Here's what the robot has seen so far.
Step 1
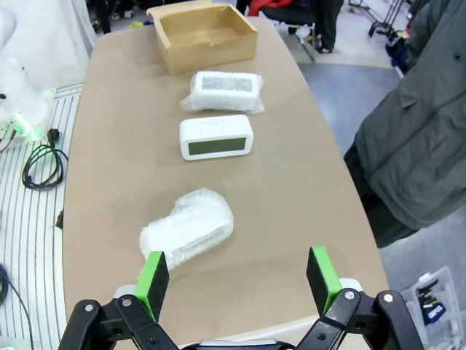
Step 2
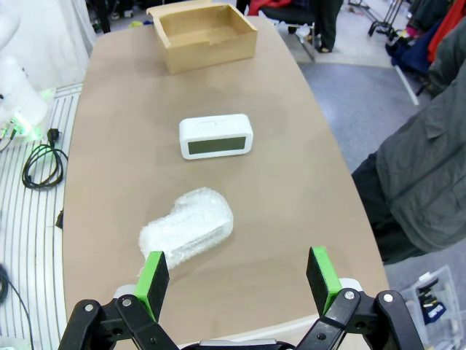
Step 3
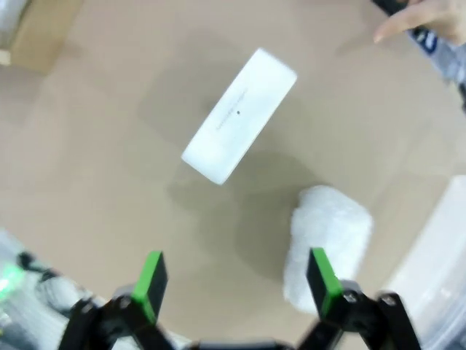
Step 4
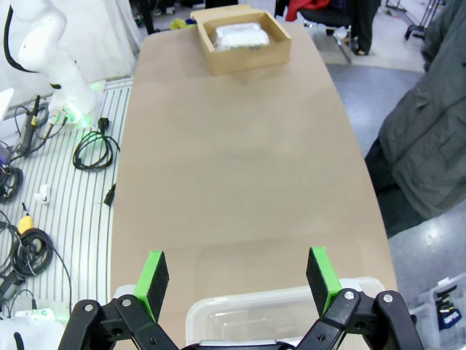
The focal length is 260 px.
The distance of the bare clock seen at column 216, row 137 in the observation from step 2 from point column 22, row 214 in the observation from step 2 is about 58.7 centimetres.
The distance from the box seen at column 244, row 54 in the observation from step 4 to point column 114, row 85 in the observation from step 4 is 55.5 centimetres.
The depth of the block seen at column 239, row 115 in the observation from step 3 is 23.9 centimetres.
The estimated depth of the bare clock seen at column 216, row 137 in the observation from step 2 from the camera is 47.3 centimetres.
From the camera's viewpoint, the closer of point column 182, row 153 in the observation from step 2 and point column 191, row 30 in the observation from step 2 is point column 182, row 153 in the observation from step 2.
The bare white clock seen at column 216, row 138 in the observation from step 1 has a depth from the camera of 47.2 centimetres.
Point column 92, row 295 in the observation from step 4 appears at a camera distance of 59.4 centimetres.
